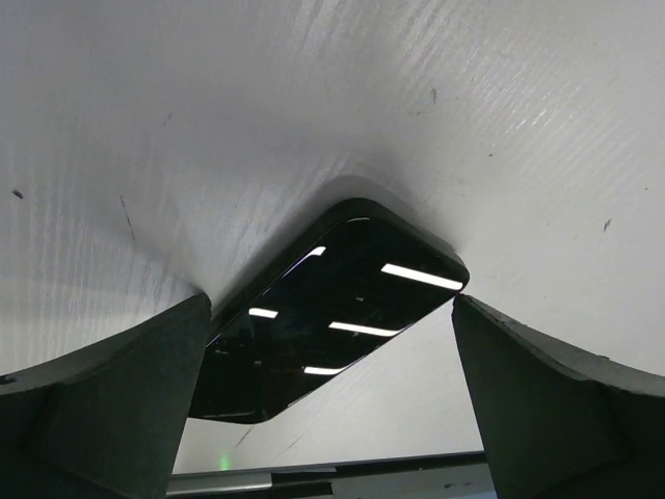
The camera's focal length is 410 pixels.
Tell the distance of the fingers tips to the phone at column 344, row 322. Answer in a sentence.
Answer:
The distance from the fingertips to the phone at column 344, row 322 is 0.7 inches.
